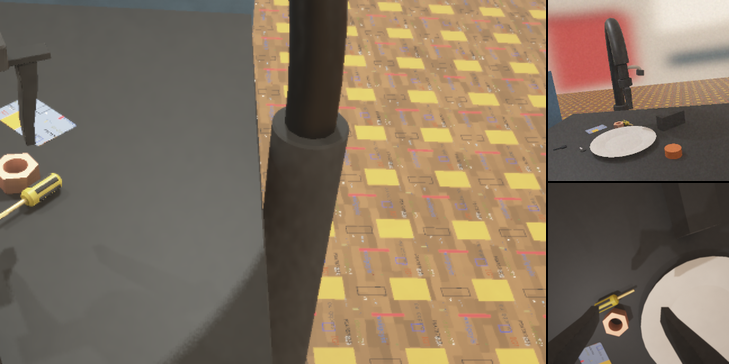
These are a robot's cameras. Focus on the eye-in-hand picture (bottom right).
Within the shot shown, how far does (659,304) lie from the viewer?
0.694 ft

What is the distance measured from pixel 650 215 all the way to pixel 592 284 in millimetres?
151

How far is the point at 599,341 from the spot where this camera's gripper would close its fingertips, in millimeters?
151

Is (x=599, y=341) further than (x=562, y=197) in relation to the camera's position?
Yes

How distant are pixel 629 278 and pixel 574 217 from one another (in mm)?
135

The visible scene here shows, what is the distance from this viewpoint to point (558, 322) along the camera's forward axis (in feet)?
0.727

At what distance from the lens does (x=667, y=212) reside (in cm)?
20.0

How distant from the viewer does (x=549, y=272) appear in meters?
0.207

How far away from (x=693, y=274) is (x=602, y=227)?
6.66 inches

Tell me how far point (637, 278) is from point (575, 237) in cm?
12.5

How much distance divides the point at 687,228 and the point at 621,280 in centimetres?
12.8

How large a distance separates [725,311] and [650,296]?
0.141 metres

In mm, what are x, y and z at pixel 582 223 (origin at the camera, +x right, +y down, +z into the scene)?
(-93, -82, 197)

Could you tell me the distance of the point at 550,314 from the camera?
0.718ft

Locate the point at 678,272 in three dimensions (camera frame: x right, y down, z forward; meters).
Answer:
(0.065, -0.001, 0.201)

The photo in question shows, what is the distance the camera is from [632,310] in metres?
0.224

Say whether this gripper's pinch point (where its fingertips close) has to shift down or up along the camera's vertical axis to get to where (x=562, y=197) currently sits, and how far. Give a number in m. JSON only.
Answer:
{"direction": "up", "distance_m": 0.164}

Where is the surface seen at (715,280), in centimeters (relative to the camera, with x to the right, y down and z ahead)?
(12.9, 1.1, 21.3)

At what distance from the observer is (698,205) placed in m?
0.150

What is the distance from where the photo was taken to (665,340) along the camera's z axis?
0.226m

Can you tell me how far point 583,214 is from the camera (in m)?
0.195
